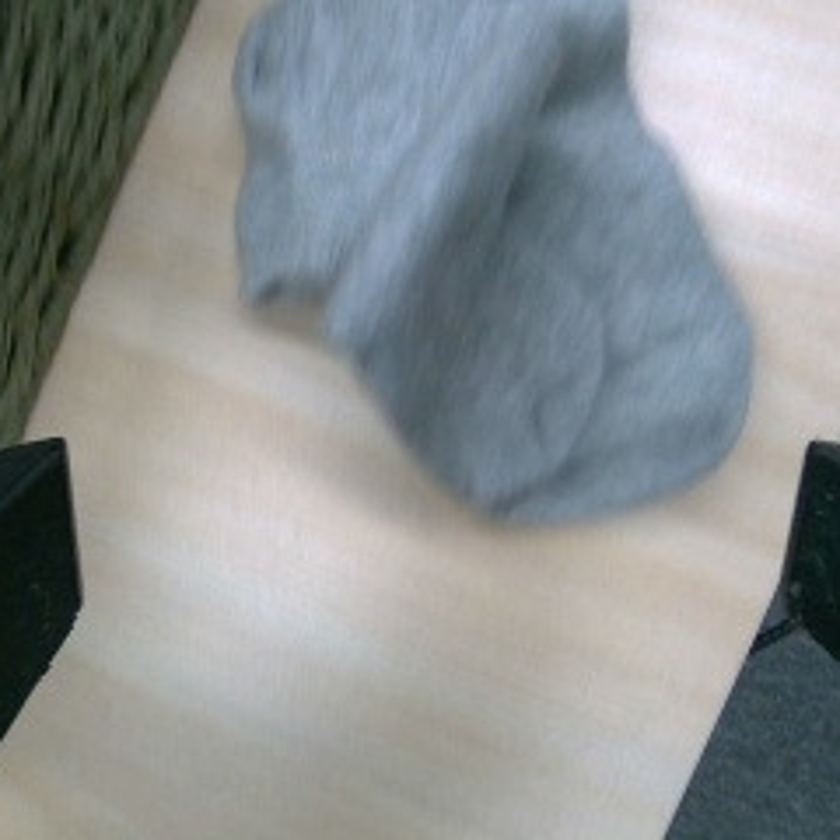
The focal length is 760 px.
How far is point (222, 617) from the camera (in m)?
0.192
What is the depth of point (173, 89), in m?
0.190
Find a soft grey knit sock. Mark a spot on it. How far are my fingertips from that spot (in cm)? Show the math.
Where the fingertips would meet: pixel (418, 478), depth ≈ 11.2 cm
Soft grey knit sock: pixel (467, 204), depth ≈ 15.0 cm
Ahead = object depth - fingertip depth = 15.0 - 11.2 = 3.8 cm
Right of the fingertips ≈ 1.3 cm
Down from the fingertips ≈ -5.1 cm
Straight-line distance = √(ahead² + right² + down²) = √(3.8² + 1.3² + (-5.1)²) = 6.5 cm
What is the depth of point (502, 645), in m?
0.183
